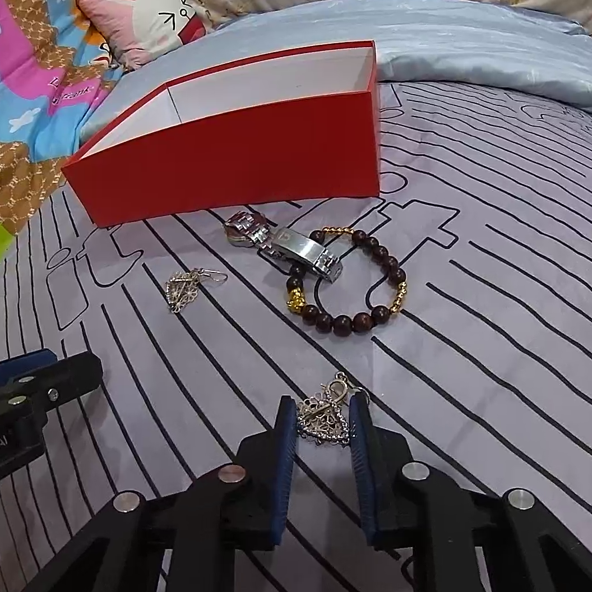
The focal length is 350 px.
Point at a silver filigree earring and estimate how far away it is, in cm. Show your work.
Position in the image: (322, 422)
Opposite edges: (316, 442), (341, 372)
Apparent size = sqrt((341 - 316)**2 + (442 - 372)**2) = 74 px
True size ~ 2.9 cm
Depth = focal length * true size / apparent size = 350 * 2.9 / 74 = 13.7 cm
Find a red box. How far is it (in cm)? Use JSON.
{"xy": [238, 158], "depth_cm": 18.1}
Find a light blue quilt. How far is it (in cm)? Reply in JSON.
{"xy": [518, 58], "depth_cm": 29.9}
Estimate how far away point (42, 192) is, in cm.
36.5
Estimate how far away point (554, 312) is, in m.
0.133
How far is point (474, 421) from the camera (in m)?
0.116
